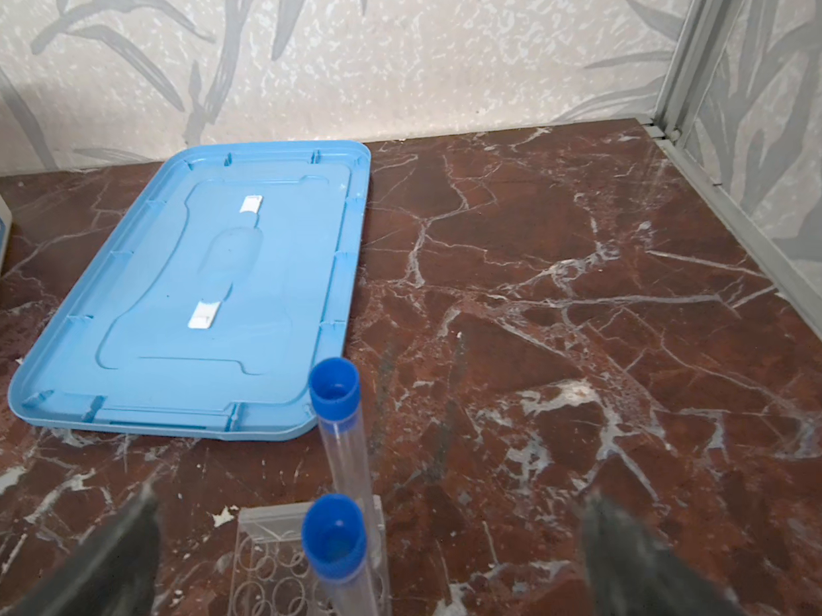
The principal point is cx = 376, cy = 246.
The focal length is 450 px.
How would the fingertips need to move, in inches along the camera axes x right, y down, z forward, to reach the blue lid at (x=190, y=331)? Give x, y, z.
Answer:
(-5.6, 0.2, 10.6)
